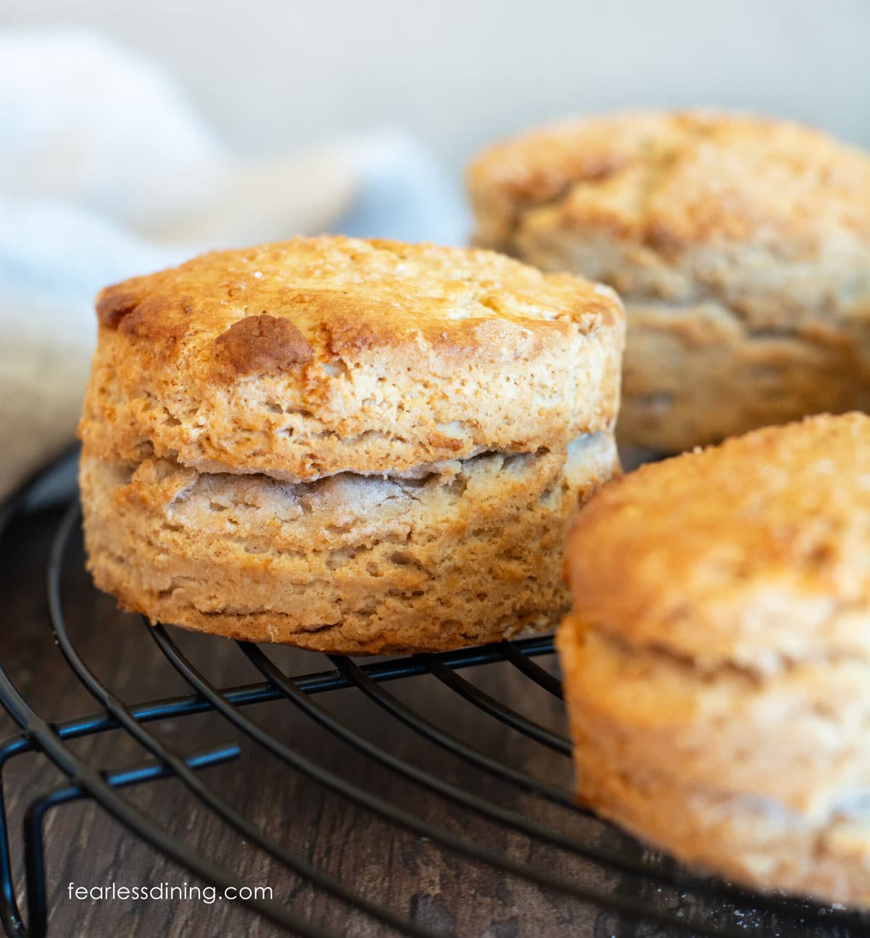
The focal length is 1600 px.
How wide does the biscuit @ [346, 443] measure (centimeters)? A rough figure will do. 6 centimeters
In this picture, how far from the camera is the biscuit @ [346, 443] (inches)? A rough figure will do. 7 inches
